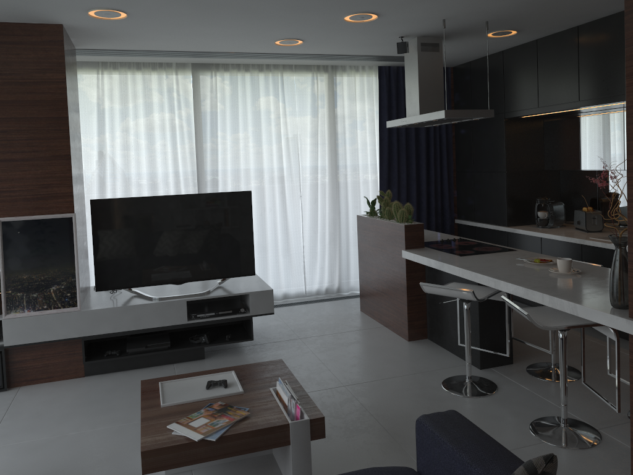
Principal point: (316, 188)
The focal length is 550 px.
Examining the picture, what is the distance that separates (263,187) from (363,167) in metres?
1.19

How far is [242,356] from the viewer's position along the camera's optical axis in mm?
4295

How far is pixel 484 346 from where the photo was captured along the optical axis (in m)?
3.84

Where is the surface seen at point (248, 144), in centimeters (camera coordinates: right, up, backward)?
(-73, 47, -580)

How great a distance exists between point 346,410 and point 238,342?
1584 mm

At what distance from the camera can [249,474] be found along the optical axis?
2.65 meters

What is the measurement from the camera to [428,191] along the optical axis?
6464 millimetres

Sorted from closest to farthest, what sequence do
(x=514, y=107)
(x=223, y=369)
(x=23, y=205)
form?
(x=223, y=369) < (x=23, y=205) < (x=514, y=107)

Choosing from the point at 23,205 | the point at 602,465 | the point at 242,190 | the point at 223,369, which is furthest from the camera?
the point at 242,190

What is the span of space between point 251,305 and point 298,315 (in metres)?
1.19

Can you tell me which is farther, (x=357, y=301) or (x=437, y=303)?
(x=357, y=301)

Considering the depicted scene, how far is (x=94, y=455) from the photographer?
2.89 metres

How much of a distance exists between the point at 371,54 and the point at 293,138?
124 cm

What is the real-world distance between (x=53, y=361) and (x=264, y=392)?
2005mm

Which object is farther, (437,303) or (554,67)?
(554,67)

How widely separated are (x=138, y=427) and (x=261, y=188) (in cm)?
301

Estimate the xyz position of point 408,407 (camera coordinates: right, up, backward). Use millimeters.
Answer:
(555, -1320, -3301)

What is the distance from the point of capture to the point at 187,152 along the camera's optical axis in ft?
18.5

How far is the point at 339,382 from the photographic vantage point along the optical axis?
371cm

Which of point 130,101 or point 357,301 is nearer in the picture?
point 130,101

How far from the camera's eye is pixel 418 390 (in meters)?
3.53

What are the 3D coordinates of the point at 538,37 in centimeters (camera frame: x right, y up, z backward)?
(202, 138, -497)

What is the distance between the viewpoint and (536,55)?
5052 mm
